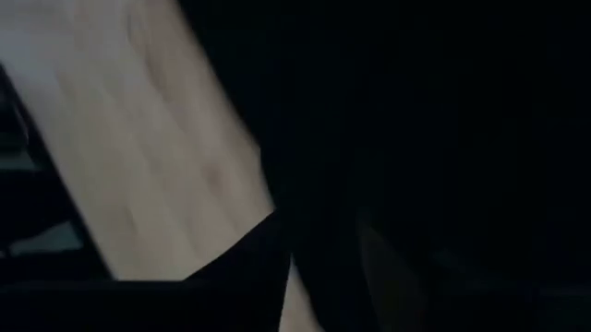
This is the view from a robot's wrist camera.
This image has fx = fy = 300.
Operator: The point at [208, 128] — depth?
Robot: Approximately 24.5 cm.
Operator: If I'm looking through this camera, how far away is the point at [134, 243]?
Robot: I'd estimate 28.5 cm.
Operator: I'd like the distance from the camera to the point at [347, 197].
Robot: Roughly 21.4 cm from the viewpoint.
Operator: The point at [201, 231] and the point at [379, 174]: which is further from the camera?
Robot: The point at [201, 231] is further away.
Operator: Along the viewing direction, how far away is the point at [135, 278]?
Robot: Its depth is about 29.0 cm.
